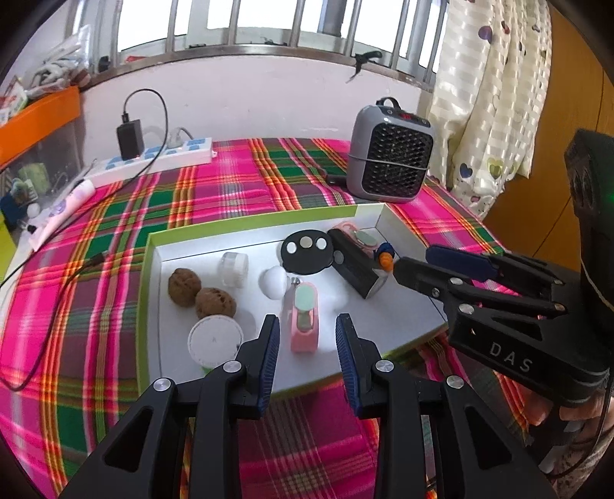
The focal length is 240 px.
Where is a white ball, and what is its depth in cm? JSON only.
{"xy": [273, 282], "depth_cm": 17.2}
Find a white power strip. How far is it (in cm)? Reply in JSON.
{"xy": [184, 157], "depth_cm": 32.2}
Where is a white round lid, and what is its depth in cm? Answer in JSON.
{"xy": [215, 341], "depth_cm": 12.1}
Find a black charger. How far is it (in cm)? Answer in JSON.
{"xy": [130, 138], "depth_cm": 27.3}
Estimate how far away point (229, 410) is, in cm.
6.0
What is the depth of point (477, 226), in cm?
33.2
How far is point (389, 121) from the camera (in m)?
0.231
